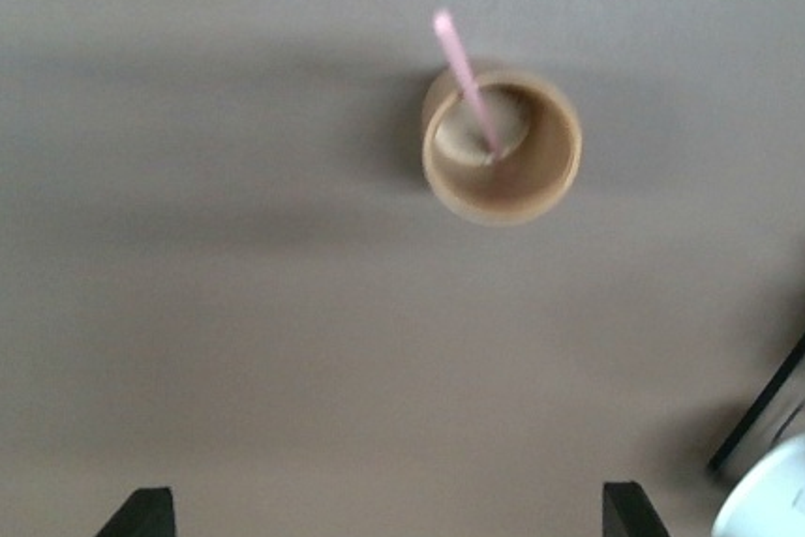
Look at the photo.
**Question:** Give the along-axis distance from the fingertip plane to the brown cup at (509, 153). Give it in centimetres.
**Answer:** 33 cm

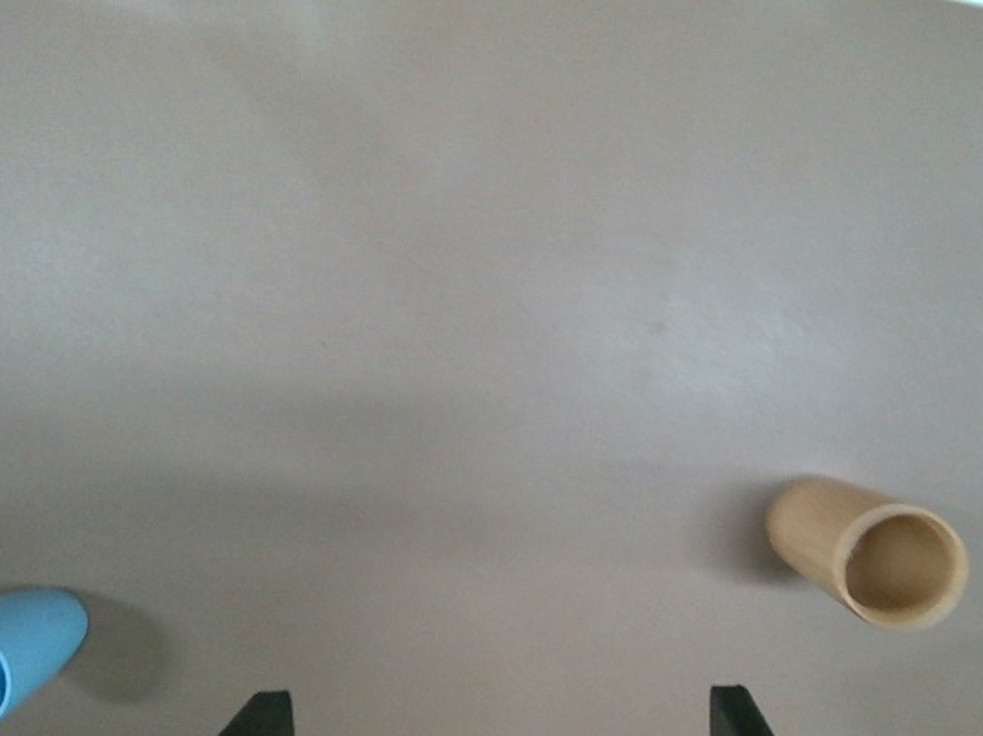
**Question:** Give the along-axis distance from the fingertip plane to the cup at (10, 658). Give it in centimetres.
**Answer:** 27 cm

